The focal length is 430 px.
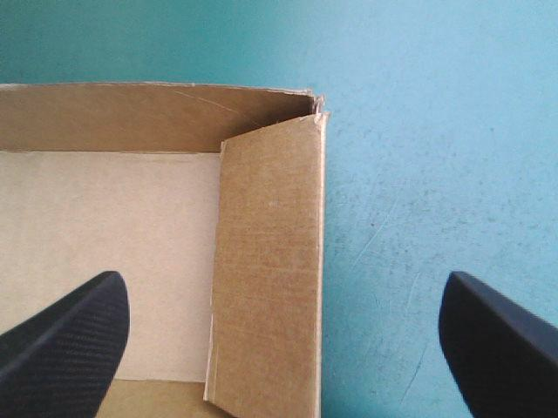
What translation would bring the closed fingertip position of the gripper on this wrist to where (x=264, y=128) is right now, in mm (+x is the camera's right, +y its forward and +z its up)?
(-10, 147, 70)

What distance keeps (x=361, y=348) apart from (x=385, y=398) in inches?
1.47

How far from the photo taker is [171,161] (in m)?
0.352

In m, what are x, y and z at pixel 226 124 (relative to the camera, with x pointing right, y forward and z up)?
(-0.035, 0.290, 0.043)

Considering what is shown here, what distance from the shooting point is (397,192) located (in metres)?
0.334

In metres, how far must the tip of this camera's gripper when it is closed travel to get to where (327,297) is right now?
0.214

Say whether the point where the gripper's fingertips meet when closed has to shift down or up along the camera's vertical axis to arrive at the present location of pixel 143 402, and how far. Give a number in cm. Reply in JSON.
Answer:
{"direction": "down", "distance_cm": 11.3}

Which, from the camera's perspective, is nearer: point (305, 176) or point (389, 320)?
point (305, 176)

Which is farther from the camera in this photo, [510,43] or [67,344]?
[510,43]

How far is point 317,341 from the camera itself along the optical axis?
0.222 metres

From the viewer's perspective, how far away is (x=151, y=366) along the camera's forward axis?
0.329 metres

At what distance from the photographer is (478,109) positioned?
339mm

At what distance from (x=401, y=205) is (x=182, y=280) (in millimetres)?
179

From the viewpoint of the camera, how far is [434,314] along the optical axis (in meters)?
0.318

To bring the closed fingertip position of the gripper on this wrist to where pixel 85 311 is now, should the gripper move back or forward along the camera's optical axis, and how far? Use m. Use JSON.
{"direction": "back", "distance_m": 0.025}

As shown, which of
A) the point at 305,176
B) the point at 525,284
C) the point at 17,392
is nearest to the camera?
the point at 17,392

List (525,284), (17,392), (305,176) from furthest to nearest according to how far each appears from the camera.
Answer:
(525,284) > (305,176) > (17,392)

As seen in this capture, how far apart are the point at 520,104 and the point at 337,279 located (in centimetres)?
19.7

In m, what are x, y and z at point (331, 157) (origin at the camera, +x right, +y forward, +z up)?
(0.043, 0.343, 0.025)

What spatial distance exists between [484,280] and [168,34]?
0.320 metres

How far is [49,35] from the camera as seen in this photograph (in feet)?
1.247

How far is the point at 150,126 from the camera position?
30.0 cm

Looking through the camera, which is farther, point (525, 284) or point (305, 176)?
point (525, 284)

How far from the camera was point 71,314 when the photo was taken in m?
0.093

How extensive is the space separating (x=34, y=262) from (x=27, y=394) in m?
0.312

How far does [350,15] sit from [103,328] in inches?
12.89

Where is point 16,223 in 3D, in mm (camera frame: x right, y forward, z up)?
(-214, 355, -28)
